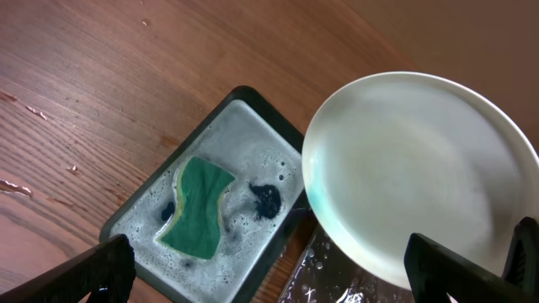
(1) Distance, please: fingertips to the soapy dish located at x=396, y=168. Round it.
Solution: Around 17 centimeters
(2) Distance, please: fingertips to the green sponge located at x=198, y=206. Round it.
Solution: Around 28 centimeters
